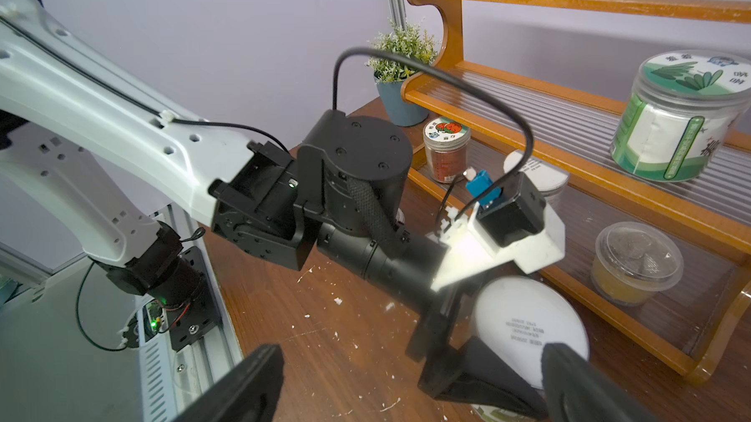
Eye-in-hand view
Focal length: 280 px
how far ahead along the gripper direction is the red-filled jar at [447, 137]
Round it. 0.41 m forward.
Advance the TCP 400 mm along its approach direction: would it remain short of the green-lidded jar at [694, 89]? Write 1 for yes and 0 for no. 0
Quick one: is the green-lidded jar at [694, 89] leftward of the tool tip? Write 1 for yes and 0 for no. 0
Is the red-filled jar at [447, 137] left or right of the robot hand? Should be right.
